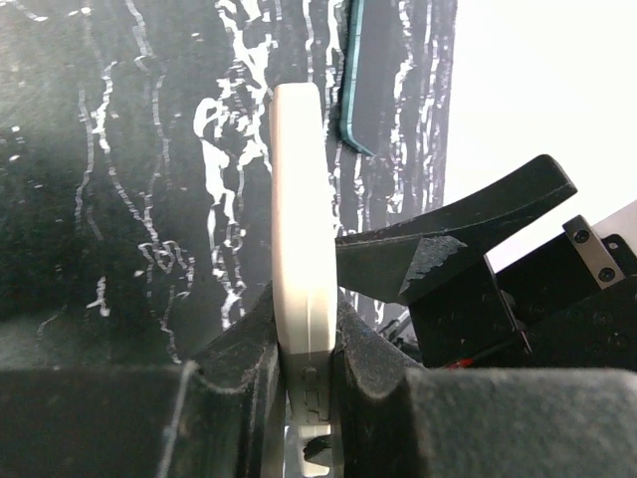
The real-world distance between the spot at pixel x=444, y=113 and the white slab at x=302, y=199 is approximately 23.4 in.
Straight-line distance, the spot at pixel x=280, y=231 to the spot at pixel x=54, y=171: 4.1 in.
Between the spot at pixel x=451, y=358 and the white slab at x=302, y=199, the greater distance from the camera belongs to the spot at pixel x=451, y=358.
From the viewpoint of this photo, the spot at pixel x=444, y=113 is 24.7 in away.
The scene depth at the spot at pixel x=120, y=326 is 7.0 in.
In camera coordinates, the spot at pixel x=54, y=171 has a depth of 5.8 in.
Out of the spot at pixel x=280, y=231 and the spot at pixel x=480, y=154, closest to the camera is the spot at pixel x=280, y=231.
